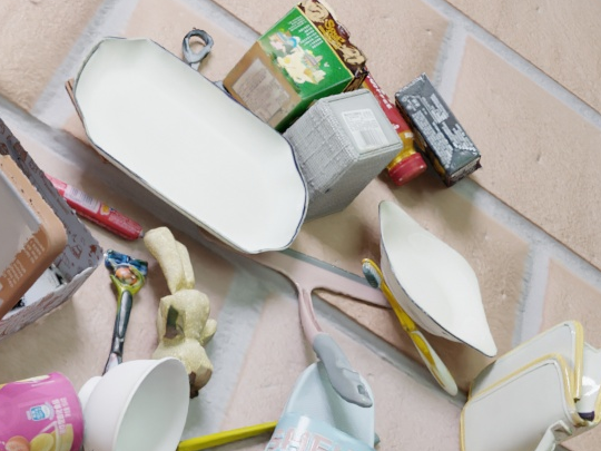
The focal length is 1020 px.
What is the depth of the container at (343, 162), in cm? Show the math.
Opposite edges: (314, 102), (345, 209)
True size parallel to the image plane ≈ 11.6 cm
Size in pixels = sqrt((345 - 314)^2 + (209 - 102)^2) = 111 px
Distance from the camera = focal length * true size / size in pixels = 1020 * 11.6 / 111 = 106.6 cm
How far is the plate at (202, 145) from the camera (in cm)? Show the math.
Opposite edges: (82, 63), (301, 226)
True size parallel to the image plane ≈ 26.3 cm
Size in pixels = sqrt((301 - 82)^2 + (226 - 63)^2) = 273 px
Distance from the camera = focal length * true size / size in pixels = 1020 * 26.3 / 273 = 98.3 cm
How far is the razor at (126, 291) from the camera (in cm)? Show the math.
Opposite edges: (111, 249), (111, 369)
True size parallel to the image plane ≈ 10.7 cm
Size in pixels = 369 - 249 = 120 px
Distance from the camera = focal length * true size / size in pixels = 1020 * 10.7 / 120 = 91.0 cm
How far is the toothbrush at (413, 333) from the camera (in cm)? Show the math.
Opposite edges: (363, 259), (455, 395)
True size parallel to the image plane ≈ 16.5 cm
Size in pixels = sqrt((455 - 363)^2 + (395 - 259)^2) = 164 px
Distance from the camera = focal length * true size / size in pixels = 1020 * 16.5 / 164 = 102.6 cm
